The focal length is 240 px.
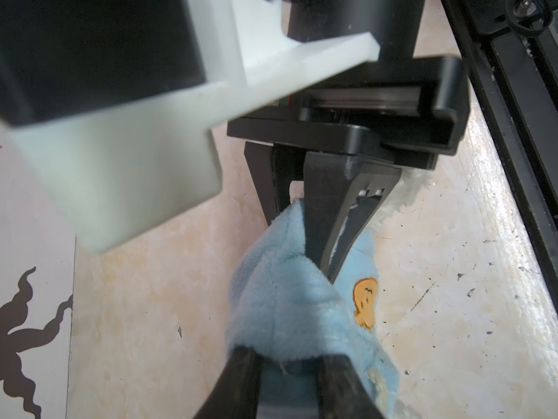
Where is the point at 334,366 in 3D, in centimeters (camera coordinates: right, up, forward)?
(1.6, -4.2, 7.0)

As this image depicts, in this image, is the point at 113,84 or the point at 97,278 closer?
the point at 113,84

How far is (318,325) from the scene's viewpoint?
82mm

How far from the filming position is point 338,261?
12.4 cm

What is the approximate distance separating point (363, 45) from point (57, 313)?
68.3cm

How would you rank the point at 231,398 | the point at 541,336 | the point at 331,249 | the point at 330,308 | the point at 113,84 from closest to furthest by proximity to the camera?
the point at 113,84 < the point at 231,398 < the point at 330,308 < the point at 331,249 < the point at 541,336

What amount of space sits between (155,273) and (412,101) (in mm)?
420

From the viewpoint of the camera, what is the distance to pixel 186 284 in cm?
35.9

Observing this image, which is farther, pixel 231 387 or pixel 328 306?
pixel 328 306

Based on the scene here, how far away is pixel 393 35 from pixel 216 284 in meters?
0.323

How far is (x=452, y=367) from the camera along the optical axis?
0.683 ft

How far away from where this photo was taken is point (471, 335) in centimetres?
20.4

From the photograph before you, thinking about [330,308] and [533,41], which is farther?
[533,41]

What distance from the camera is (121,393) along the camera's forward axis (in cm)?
39.6

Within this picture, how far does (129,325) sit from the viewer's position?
406 millimetres

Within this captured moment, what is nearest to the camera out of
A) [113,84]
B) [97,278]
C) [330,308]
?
[113,84]

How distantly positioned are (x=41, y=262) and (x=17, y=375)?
18.2 centimetres

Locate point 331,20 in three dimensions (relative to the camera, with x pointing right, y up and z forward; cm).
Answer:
(1.9, 6.3, 8.1)

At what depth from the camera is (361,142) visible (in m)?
0.078

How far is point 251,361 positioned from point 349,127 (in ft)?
0.246

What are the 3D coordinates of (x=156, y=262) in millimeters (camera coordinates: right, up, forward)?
(-198, -80, 394)

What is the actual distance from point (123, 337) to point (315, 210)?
18.20 inches

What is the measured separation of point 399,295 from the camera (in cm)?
23.2
